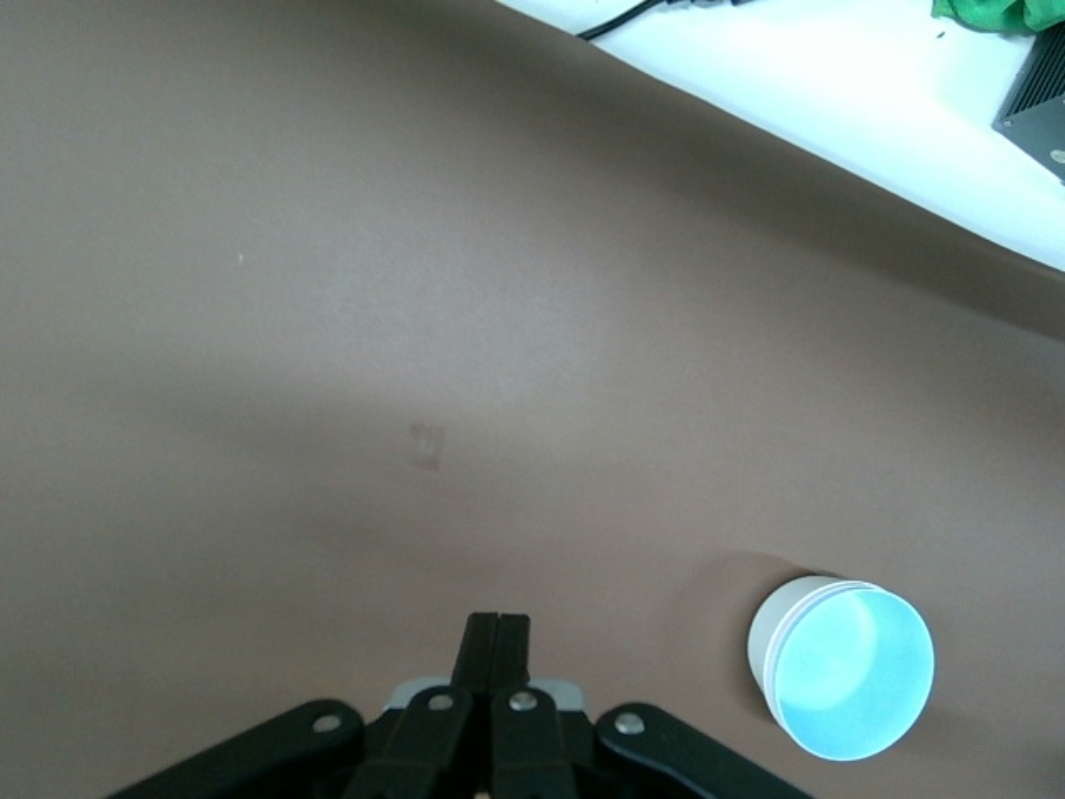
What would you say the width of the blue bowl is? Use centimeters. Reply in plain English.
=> I'd put it at 12 cm.
